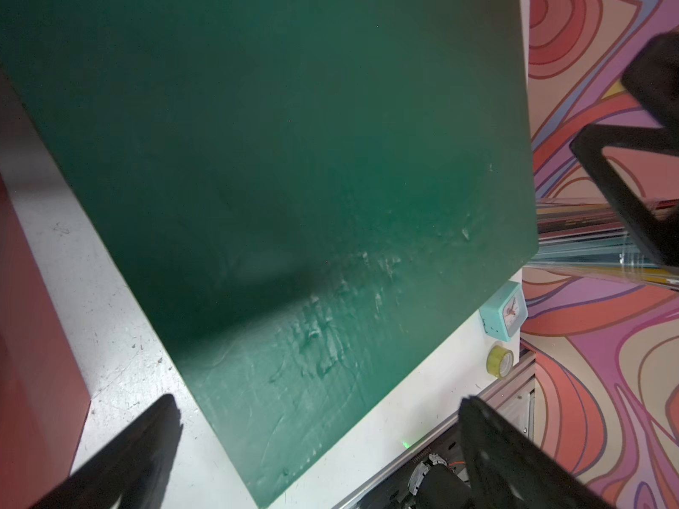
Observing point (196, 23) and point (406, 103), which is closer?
point (196, 23)

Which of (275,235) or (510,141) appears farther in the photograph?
(510,141)

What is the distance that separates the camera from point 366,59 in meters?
0.127

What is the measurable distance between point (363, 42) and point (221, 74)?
0.066 meters

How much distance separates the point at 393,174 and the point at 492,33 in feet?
0.357

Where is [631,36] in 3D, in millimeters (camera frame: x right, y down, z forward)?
(355, -252, 378)

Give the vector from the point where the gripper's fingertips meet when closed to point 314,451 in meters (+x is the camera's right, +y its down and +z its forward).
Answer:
(-0.004, 0.037, 0.039)

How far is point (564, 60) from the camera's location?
1.420ft

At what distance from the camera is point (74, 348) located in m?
0.165

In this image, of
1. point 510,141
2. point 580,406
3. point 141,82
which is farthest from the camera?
point 580,406

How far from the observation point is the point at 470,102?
0.168m

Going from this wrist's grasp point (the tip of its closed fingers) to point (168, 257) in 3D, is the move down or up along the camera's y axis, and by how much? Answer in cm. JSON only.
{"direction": "up", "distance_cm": 4.8}

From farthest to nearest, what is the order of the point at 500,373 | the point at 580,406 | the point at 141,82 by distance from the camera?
the point at 580,406, the point at 500,373, the point at 141,82

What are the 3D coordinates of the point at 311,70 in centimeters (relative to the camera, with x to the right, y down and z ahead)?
(-1.2, -7.0, 11.3)

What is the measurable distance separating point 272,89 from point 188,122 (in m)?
0.034

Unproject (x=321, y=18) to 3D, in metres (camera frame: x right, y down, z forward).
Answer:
(-0.008, -0.089, 0.113)

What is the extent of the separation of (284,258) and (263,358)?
39 mm

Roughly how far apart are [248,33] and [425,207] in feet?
0.360

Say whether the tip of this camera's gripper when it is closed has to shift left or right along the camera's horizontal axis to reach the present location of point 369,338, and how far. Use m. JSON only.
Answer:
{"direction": "right", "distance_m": 0.023}

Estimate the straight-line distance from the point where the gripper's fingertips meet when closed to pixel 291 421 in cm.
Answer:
3.8

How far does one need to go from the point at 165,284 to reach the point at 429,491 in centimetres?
39.4

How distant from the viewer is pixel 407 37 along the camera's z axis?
13.9 centimetres

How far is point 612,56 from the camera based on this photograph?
0.394 metres

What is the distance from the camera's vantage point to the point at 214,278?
10.0 centimetres

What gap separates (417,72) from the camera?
0.144m

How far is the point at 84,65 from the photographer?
73 mm

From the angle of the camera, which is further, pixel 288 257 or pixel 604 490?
pixel 604 490
